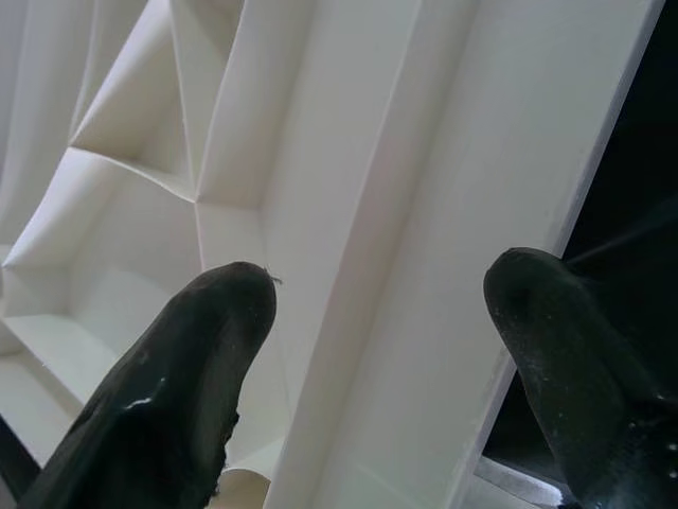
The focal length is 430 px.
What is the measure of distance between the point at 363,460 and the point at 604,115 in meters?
0.11

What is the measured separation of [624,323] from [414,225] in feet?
0.22

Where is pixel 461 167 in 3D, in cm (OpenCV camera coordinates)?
(3.3, -2.4, 11.6)

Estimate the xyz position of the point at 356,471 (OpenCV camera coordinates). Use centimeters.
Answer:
(0.5, 6.4, 12.8)

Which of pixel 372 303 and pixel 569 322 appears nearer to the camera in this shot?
pixel 569 322

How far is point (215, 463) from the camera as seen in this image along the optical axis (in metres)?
0.07

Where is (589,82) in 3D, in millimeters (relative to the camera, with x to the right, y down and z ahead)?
(60, -41, 101)

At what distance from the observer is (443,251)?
120 mm

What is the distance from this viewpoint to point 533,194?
0.11 meters

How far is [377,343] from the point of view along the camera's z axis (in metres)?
0.13

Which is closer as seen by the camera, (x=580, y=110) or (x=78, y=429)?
(x=78, y=429)

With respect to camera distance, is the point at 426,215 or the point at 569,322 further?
the point at 426,215

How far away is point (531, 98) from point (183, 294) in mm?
94

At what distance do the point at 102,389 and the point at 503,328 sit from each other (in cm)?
7.8

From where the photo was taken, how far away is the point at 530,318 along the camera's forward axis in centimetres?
8.3

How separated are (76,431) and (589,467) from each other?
7.5cm

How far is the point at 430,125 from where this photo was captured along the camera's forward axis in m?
0.12

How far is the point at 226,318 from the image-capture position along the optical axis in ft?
0.25

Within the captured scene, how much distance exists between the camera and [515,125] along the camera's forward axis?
10.9 cm

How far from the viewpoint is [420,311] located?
0.398ft
